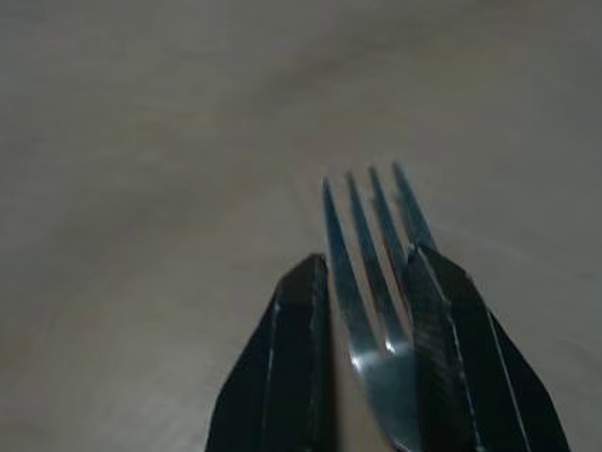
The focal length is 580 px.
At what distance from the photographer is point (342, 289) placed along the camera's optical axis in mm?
110

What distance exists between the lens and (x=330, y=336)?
94mm

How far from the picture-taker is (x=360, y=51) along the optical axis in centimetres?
12.0

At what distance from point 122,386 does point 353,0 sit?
9.4cm

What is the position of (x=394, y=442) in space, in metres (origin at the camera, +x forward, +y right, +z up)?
(0.110, 0.018, -0.040)

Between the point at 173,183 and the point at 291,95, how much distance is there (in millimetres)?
35

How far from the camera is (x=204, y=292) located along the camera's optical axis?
0.11m

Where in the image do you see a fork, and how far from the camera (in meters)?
(377, 286), 0.108 meters

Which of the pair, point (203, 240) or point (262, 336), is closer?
point (262, 336)

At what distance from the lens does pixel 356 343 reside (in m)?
0.11

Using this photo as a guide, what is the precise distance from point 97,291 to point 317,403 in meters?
0.06

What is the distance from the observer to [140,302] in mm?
115

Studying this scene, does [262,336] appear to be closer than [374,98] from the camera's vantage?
Yes

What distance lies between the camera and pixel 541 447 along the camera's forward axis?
0.223ft

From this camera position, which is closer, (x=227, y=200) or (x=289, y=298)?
(x=289, y=298)

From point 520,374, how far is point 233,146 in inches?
3.18

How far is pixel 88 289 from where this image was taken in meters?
0.12

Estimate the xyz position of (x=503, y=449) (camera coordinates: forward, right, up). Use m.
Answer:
(0.065, 0.023, -0.025)
